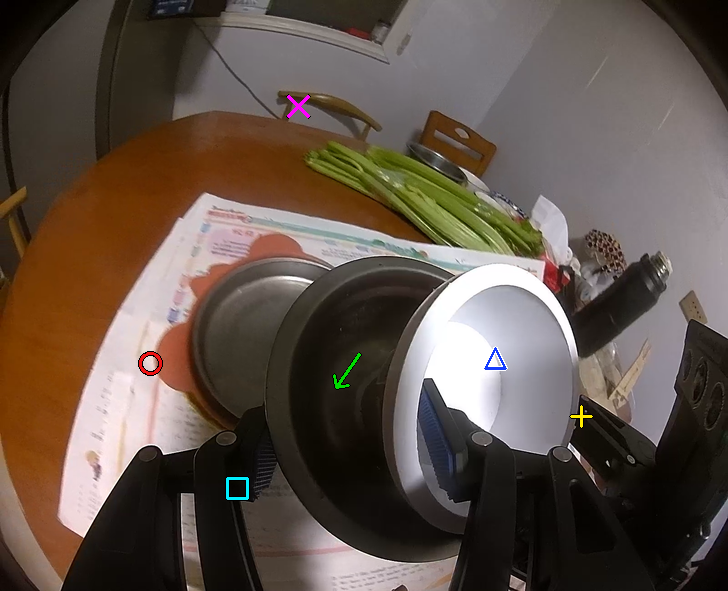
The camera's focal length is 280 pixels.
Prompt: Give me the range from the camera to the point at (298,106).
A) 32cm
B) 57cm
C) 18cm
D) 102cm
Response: D

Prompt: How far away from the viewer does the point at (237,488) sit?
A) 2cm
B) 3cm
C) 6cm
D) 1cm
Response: C

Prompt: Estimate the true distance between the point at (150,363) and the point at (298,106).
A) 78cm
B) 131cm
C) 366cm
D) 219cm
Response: B

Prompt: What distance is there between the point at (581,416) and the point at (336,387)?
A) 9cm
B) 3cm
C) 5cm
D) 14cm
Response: D

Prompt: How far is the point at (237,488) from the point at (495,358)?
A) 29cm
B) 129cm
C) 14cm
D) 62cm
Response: C

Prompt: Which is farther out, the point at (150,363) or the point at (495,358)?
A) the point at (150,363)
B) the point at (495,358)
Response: A

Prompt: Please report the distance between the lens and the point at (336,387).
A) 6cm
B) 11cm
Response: B

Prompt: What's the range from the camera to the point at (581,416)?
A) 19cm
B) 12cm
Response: B

